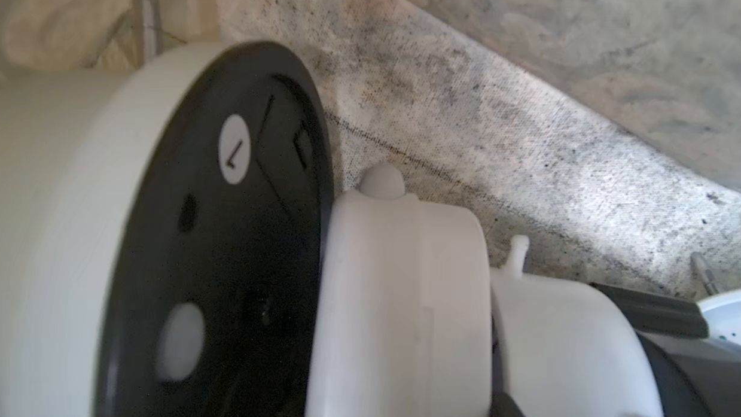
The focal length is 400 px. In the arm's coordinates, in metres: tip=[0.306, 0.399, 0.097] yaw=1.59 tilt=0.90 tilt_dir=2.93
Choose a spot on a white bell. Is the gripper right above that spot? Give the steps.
White bell: pixel (572, 380)
Going straight down, the gripper lands at: (399, 409)
Offset right in the image: about 0.033 m
Offset up in the image: about 0.006 m
Image right, in the arm's axes = (cos(yaw), sin(yaw)) = (cos(1.59), sin(1.59)) = (-0.019, 1.000)
Image up, in the arm's axes = (-sin(yaw), cos(yaw)) = (-1.000, -0.019)
Move = offset right * image right + offset up * image up = 0.033 * (-0.019, 1.000) + 0.006 * (-1.000, -0.019) = (-0.007, 0.033) m
New position = tip + move = (0.306, 0.399) + (-0.007, 0.033) = (0.299, 0.432) m
Length of the move = sqrt((-0.007)^2 + 0.033^2) = 0.034 m
Lined up (within 0.02 m)? 0.034 >= 0.02, so no
